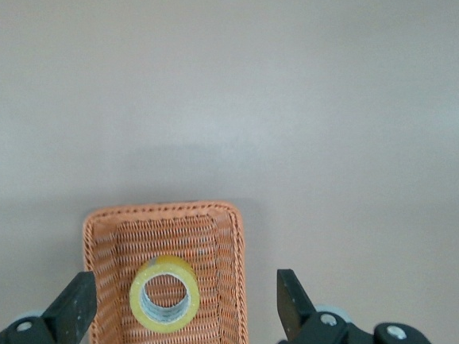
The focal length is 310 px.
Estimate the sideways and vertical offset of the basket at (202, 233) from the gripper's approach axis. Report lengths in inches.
Right: 0.2in / down: 4.0in

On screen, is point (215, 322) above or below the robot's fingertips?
Below

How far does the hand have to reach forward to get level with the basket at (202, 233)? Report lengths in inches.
14.1in

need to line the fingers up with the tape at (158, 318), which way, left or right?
Left

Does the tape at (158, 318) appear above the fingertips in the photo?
No

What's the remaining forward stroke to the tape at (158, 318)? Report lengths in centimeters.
30.2cm

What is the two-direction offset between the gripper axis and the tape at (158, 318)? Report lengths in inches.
Left: 2.5in / down: 8.9in

